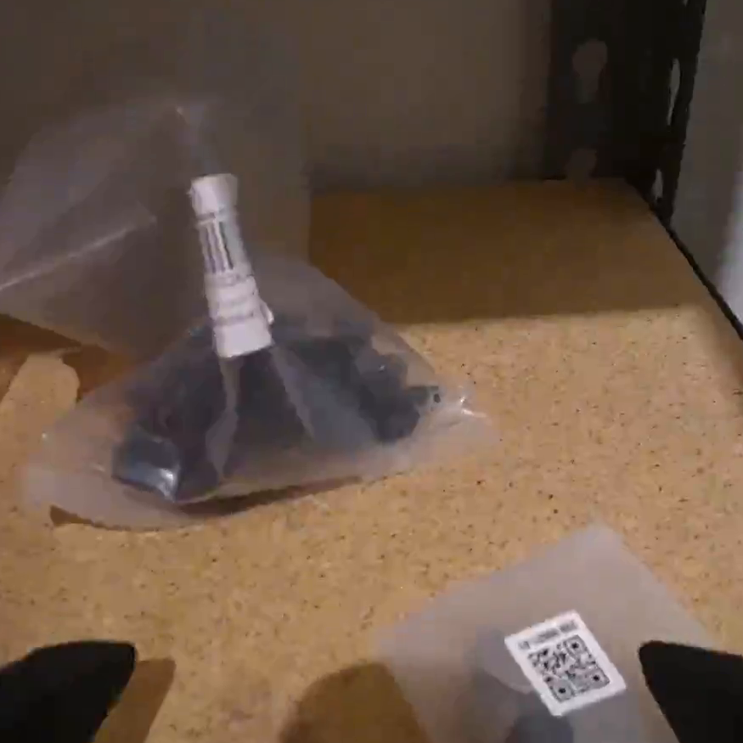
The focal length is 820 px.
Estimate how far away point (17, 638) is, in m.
0.153
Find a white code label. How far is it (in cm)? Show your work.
Pixel: (564, 662)
Edges: (539, 623), (591, 703)
Span in pixels = sqrt((591 - 539)**2 + (703 - 623)**2) = 95 px
True span ~ 1.5 cm
Distance from the camera = focal length * true span / span in pixels = 820 * 1.5 / 95 = 12.9 cm
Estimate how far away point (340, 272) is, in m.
0.250
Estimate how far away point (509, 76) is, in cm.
28.5
